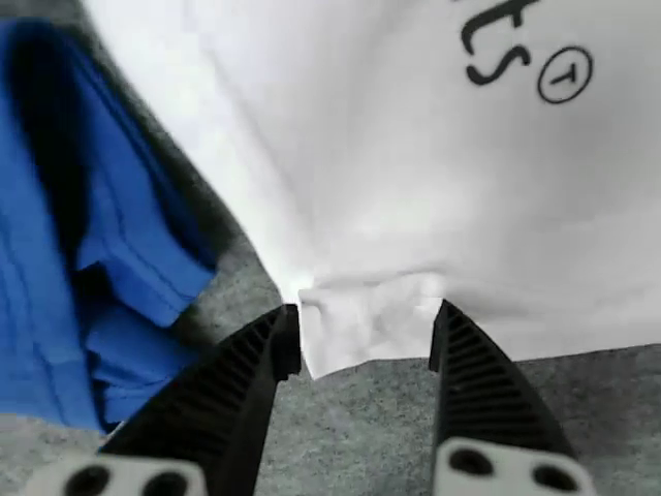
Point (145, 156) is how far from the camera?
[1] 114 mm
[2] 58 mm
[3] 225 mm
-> 1
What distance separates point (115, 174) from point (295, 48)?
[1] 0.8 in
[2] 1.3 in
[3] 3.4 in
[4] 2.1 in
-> 4
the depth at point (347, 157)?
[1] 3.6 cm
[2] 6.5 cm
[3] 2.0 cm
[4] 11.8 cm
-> 4
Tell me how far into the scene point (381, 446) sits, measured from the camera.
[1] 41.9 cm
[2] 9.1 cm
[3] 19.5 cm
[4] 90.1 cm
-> 3
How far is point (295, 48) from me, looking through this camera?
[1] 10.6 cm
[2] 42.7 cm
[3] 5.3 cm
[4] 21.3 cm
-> 1
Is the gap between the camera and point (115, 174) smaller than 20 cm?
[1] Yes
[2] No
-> 1
